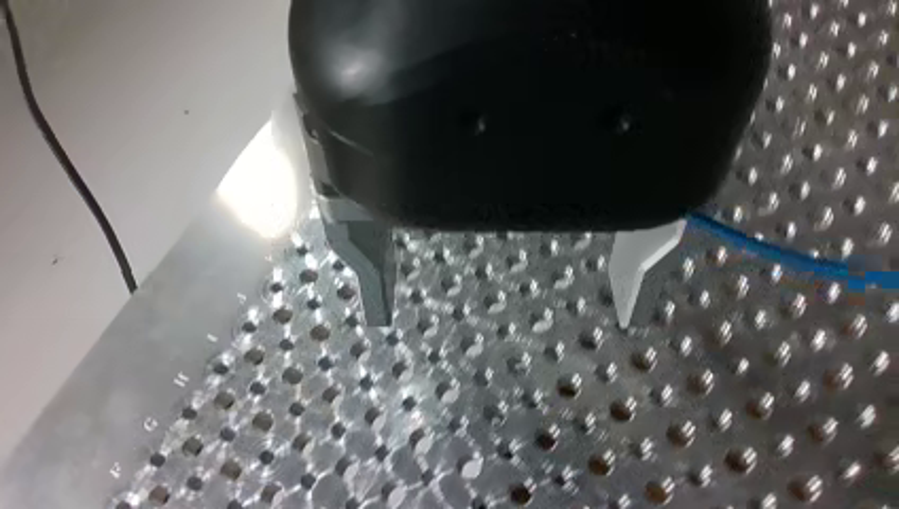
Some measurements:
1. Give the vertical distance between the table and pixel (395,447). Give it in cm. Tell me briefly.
Its height is 0.0 centimeters.
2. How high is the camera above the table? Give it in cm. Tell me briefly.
It's 22.9 centimeters up.
